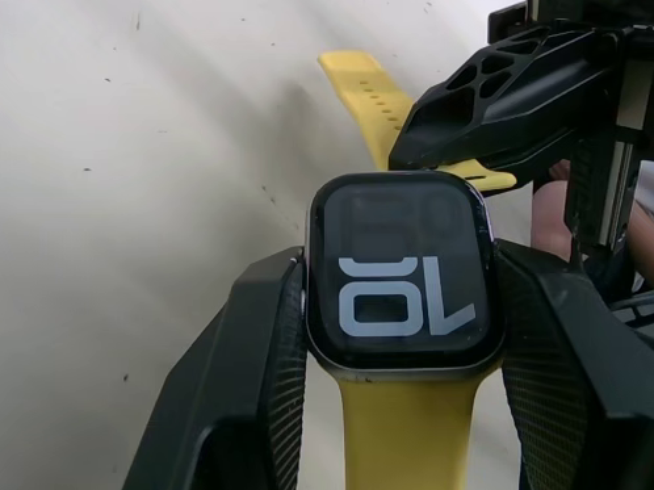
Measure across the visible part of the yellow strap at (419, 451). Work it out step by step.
Real size ≈ 2.1 cm
Edge pixels: (346, 455), (466, 450)
Size in pixels = √((466 - 346)² + (455 - 450)²) = 120 px
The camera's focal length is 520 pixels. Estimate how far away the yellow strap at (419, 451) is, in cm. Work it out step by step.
Distance from the camera = focal length · real size / size in pixels = 520 · 2.1 / 120 = 9.1 cm
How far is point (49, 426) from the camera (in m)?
0.102
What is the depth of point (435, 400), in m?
0.087
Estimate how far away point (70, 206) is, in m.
0.122
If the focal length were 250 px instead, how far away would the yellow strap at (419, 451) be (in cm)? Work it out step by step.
Distance from the camera = focal length · real size / size in pixels = 250 · 2.1 / 120 = 4.4 cm
